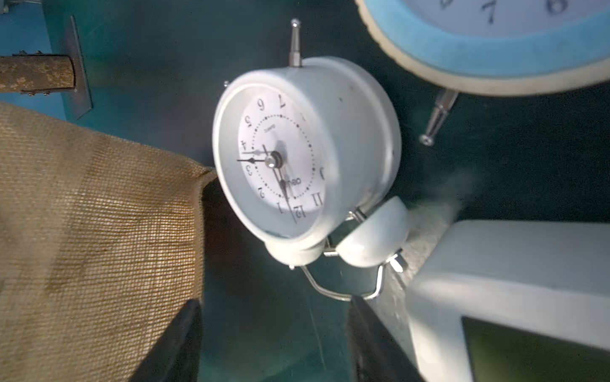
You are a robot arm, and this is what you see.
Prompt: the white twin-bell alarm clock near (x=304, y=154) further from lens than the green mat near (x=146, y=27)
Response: no

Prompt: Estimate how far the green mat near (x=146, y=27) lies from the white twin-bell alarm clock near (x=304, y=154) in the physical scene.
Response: Close to 25.1 centimeters.

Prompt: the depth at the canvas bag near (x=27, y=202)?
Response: It's about 13.4 centimeters away.

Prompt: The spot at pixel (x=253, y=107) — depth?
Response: Looks like 12.6 centimeters.

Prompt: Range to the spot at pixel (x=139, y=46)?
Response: 26.6 centimeters, roughly.

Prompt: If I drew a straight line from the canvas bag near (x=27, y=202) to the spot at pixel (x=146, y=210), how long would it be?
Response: About 6.3 centimeters apart.

